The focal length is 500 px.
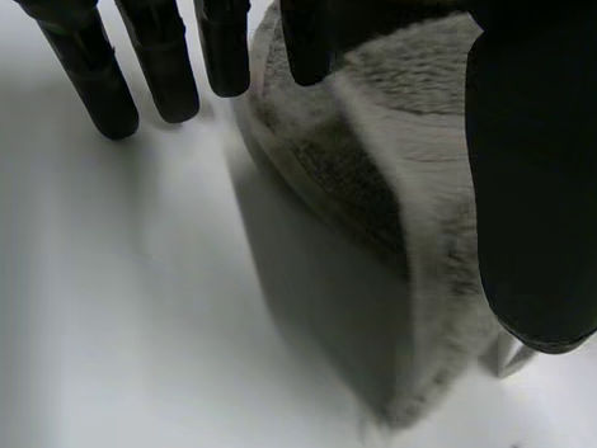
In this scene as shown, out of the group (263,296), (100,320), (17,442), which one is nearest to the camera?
(17,442)

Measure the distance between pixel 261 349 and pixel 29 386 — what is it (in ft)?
0.171

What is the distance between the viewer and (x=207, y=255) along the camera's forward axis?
0.446 ft

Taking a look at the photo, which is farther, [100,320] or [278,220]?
[278,220]

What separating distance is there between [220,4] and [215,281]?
0.071m

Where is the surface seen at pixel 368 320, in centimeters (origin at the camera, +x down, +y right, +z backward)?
(2.9, 2.2, -15.1)

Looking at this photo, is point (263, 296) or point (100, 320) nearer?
point (100, 320)

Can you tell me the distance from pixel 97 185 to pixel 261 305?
54 mm

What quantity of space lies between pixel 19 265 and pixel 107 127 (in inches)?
1.79

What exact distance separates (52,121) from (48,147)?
0.43 inches

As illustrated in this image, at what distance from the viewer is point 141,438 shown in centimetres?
10.2

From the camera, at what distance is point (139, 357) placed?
112 millimetres

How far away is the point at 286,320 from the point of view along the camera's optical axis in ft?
0.447

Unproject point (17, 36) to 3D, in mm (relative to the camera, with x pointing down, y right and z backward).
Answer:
(-59, -88, -160)

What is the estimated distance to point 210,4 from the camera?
129 millimetres

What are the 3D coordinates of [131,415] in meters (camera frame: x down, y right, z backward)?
(0.040, -0.035, -0.104)

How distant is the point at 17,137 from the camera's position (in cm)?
13.3

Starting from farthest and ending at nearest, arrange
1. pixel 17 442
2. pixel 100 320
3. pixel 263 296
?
pixel 263 296
pixel 100 320
pixel 17 442

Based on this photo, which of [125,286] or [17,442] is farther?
[125,286]

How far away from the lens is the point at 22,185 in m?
0.125

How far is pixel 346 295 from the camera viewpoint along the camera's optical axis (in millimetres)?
152

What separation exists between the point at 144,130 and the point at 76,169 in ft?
0.087

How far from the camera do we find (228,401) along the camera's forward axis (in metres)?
0.115
